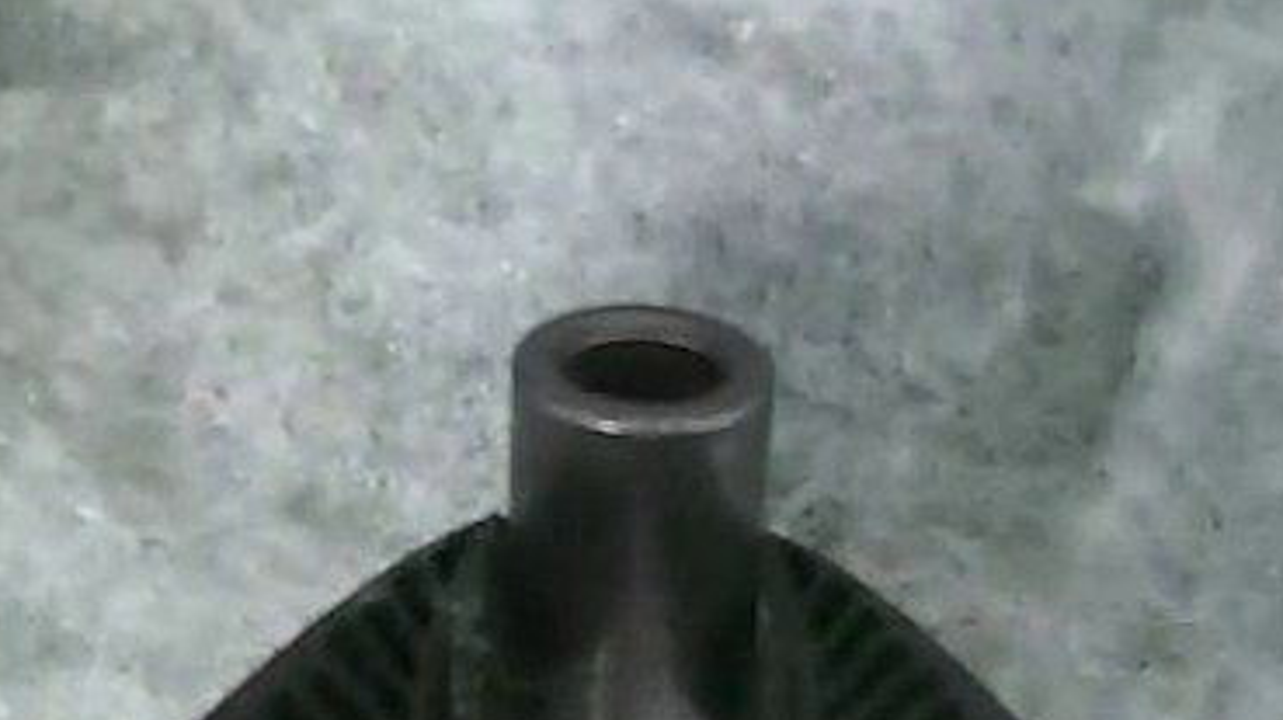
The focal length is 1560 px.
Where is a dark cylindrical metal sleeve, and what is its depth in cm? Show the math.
Pixel: (641, 450)
Endpoints: (506, 564), (759, 562)
Size in pixels = √((759 − 506)² + (564 − 562)²) = 253 px
Real size ≈ 1.9 cm
Distance from the camera = focal length × real size / size in pixels = 1560 × 1.9 / 253 = 11.7 cm
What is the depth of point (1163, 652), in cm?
14.3
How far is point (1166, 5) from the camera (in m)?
0.136
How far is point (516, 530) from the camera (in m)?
0.118
